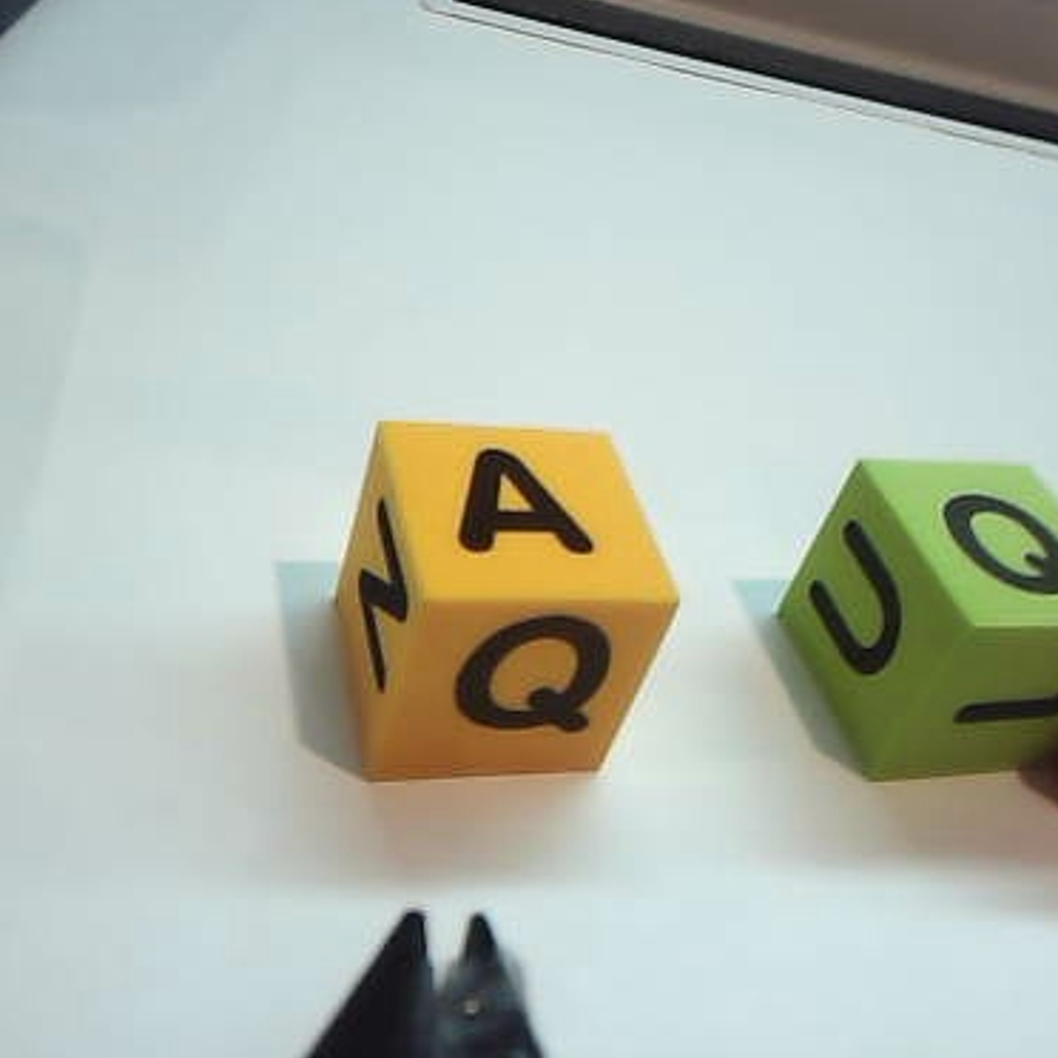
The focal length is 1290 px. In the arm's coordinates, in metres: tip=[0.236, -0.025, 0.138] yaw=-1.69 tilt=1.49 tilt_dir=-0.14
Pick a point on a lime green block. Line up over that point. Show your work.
Lime green block: pixel (957, 615)
Going straight down, the gripper lands: below the image
Offset right in the image ≈ 0.104 m
Offset up in the image ≈ 0.140 m
Image right, in the arm's axes = (cos(yaw), sin(yaw)) = (cos(-1.69), sin(-1.69)) = (-0.119, -0.993)
Image up, in the arm's axes = (-sin(yaw), cos(yaw)) = (0.993, -0.119)
Move = offset right × image right + offset up × image up = 0.104 × (-0.119, -0.993) + 0.140 × (0.993, -0.119) = (0.127, -0.120) m
New position = tip + move = (0.236, -0.025) + (0.127, -0.120) = (0.363, -0.145) m
Length of the move = √(0.127² + (-0.120)²) = 0.175 m
Lined up already (within 0.02 m)? 0.175 ≥ 0.02, so no
